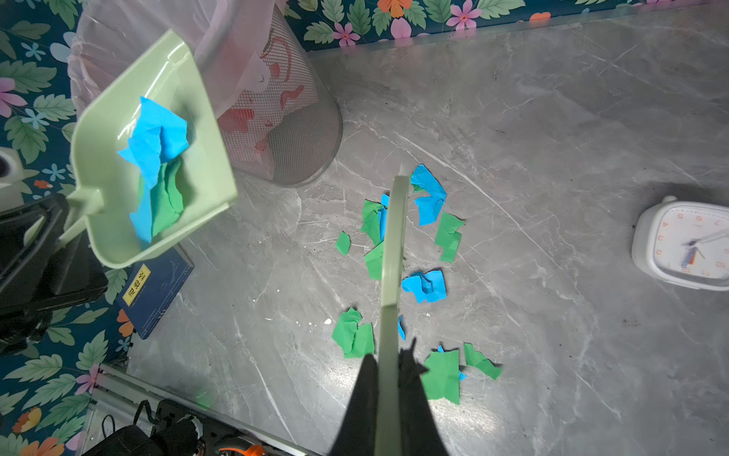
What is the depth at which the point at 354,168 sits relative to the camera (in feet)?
1.621

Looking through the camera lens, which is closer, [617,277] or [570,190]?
[617,277]

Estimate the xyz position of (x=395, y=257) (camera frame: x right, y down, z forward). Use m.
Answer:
(0.006, 0.015, 0.113)

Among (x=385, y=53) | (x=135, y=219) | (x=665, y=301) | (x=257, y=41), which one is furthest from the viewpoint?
(x=385, y=53)

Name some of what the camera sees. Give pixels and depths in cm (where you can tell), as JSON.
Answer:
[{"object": "flat brush", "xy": [394, 236]}, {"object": "smooth pale green dustpan", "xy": [103, 150], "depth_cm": 19.9}]

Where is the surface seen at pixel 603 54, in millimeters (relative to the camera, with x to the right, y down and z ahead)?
(348, -245, 401)

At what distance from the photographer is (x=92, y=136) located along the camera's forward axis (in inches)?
7.64

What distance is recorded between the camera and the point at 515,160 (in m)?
0.410

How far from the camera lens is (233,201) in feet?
0.540

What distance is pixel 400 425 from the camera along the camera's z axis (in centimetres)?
6.8

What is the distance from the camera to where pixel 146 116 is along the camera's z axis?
0.578 ft

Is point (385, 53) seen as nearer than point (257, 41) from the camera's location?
No

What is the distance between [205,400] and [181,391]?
6.5 centimetres

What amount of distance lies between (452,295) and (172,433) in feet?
1.777

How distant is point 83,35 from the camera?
1.055 feet

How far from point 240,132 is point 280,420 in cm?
45.2

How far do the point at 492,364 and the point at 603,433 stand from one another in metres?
0.138

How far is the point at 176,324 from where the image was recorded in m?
0.552
